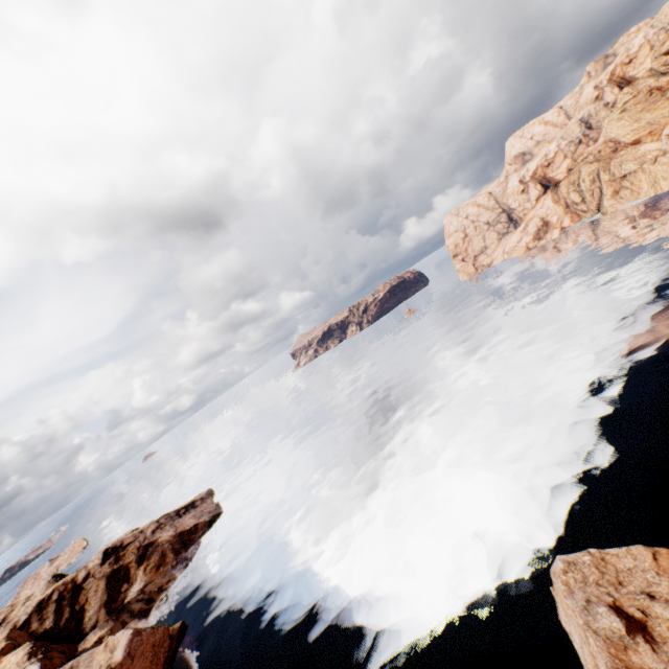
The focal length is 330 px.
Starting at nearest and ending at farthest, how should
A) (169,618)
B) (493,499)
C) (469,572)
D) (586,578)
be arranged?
(586,578) → (469,572) → (493,499) → (169,618)

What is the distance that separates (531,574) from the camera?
2539 centimetres

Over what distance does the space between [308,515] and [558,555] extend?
36.3 metres

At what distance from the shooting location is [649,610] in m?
19.1

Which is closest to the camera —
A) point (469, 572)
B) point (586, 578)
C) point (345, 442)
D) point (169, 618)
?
point (586, 578)

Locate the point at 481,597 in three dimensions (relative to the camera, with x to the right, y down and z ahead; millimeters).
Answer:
(11457, 20508, 26094)

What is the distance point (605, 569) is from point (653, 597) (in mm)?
2402

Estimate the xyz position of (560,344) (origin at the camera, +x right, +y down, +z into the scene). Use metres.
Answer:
(35.08, 1.54, 51.84)

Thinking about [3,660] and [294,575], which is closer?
[294,575]

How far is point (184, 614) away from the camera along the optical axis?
158 ft

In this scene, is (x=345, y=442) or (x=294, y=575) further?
(x=345, y=442)

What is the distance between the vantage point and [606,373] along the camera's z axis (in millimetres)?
39875

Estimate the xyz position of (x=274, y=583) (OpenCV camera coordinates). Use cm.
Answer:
(-758, 3144, 4219)

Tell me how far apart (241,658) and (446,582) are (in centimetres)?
2369

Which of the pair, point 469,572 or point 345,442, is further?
point 345,442

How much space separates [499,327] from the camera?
72.8 metres

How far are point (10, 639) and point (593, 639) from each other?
3320 inches

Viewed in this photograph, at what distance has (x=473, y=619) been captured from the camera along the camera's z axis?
2505cm

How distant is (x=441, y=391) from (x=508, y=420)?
1920 cm

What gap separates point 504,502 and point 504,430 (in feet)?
37.3

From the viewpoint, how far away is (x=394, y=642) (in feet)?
88.6

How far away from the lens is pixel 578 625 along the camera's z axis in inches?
787

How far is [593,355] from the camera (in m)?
44.5
